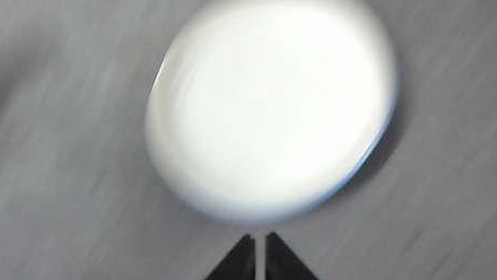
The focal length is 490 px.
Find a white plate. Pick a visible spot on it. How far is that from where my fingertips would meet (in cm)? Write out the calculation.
Where the fingertips would meet: at (261, 250), depth ≈ 12.3 cm
White plate: at (271, 95), depth ≈ 45.0 cm
Ahead = object depth - fingertip depth = 45.0 - 12.3 = 32.7 cm
Right of the fingertips ≈ 1.2 cm
Down from the fingertips ≈ -6.3 cm
Distance = √(ahead² + right² + down²) = √(32.7² + 1.2² + (-6.3)²) = 33.3 cm
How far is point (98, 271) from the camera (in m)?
0.406
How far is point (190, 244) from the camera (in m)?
0.401
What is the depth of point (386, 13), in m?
0.477
